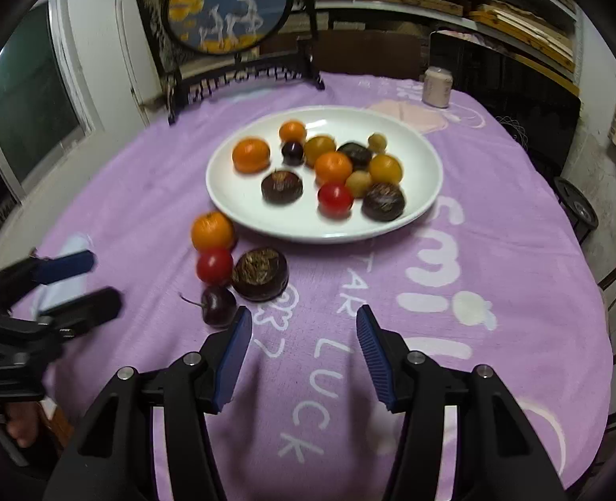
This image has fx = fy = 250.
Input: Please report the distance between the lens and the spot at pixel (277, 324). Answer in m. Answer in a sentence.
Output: The estimated depth of the spot at pixel (277, 324) from the camera is 0.171 metres.
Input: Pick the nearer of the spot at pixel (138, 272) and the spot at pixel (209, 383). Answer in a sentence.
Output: Comparing the spot at pixel (138, 272) with the spot at pixel (209, 383), the nearer to the camera is the spot at pixel (209, 383).
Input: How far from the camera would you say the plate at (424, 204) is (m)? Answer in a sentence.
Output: From the viewpoint of this photo, the plate at (424, 204) is 0.184 metres away.
